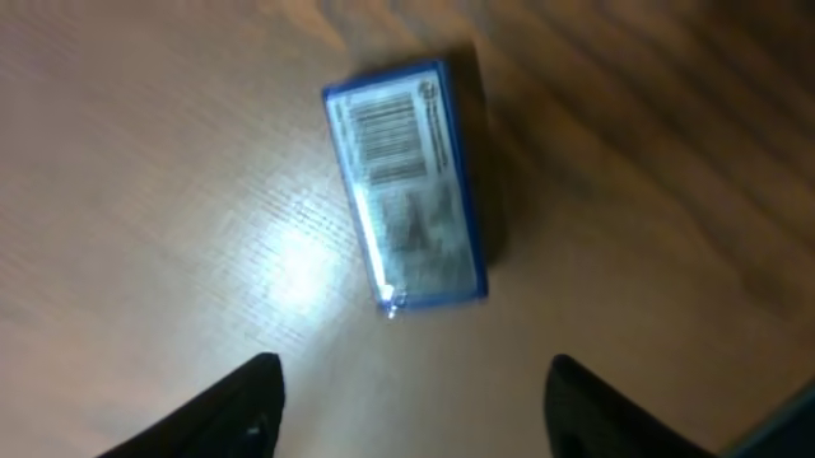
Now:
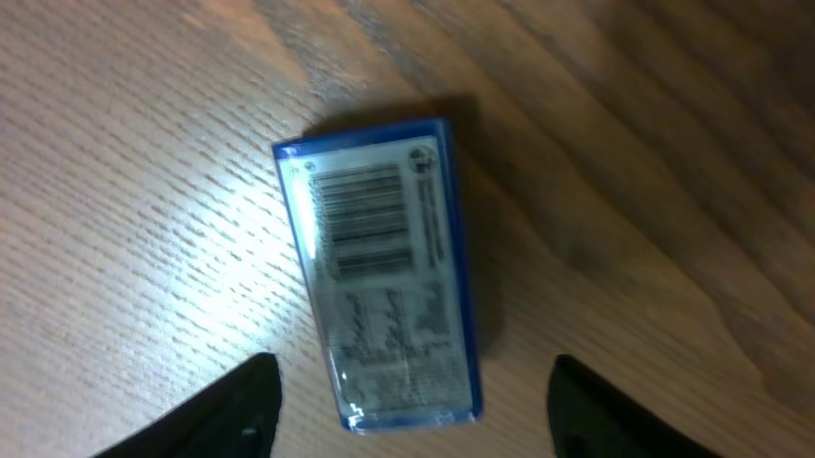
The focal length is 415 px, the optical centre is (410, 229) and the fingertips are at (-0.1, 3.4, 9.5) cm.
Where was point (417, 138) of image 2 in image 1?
[423, 72]
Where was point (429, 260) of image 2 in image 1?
[437, 166]
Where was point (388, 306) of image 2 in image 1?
[409, 207]
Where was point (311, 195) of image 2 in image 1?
[349, 124]
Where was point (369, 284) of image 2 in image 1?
[393, 190]
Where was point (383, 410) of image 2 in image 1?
[408, 290]
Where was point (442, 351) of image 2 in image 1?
[451, 241]
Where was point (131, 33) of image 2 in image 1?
[221, 24]
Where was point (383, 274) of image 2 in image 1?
[404, 181]
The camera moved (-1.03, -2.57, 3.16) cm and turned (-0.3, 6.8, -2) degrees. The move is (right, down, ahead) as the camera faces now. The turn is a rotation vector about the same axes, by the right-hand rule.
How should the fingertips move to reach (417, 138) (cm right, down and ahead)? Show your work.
In image 1: (423, 72)
Lens distortion: small
Without the rotation = (423, 72) rotated by (0.3, -6.8, 2) degrees = (379, 69)
Disparity in y = 69 - 138 = -69 px
Pixels from centre = 69 - 229 = -160 px
Depth = (focal length * move down - pixels from centre * move ahead) / disparity = (415 * (-2.57) - (-160) * 3.16) / (-69) = (-1066.55 - (-505.6)) / (-69) = -560.95 / (-69) = 8.1 cm
Right of the camera = (x - centre x) * depth / focal length = (417 - 410) * 8.1 / 415 = 0.1 cm
Down from the camera = (y - centre y) * depth / focal length = (138 - 229) * 8.1 / 415 = -1.8 cm
From the fingertips = (right, down, depth) - fingertips = (0.1, -1.8, 8.1) - (-0.1, 3.4, 9.5) = (0.2, -5.2, -1.4) cm
Would the fingertips close on that exact spot? no
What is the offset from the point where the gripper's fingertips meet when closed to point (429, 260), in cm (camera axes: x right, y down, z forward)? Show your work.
In image 1: (437, 166)
Lens distortion: small
Without the rotation = (437, 166) rotated by (0.3, -6.8, 2) degrees = (390, 164)
Disparity in y = 164 - 260 = -96 px
Pixels from centre = 164 - 229 = -65 px
Depth = (focal length * move down - pixels from centre * move ahead) / disparity = (415 * (-2.57) - (-65) * 3.16) / (-96) = (-1066.55 - (-205.4)) / (-96) = -861.15 / (-96) = 9.0 cm
Right of the camera = (x - centre x) * depth / focal length = (429 - 410) * 9.0 / 415 = 0.4 cm
Down from the camera = (y - centre y) * depth / focal length = (260 - 229) * 9.0 / 415 = 0.7 cm
From the fingertips = (right, down, depth) - fingertips = (0.4, 0.7, 9.0) - (-0.1, 3.4, 9.5) = (0.5, -2.7, -0.5) cm
Would the fingertips close on that exact spot? no
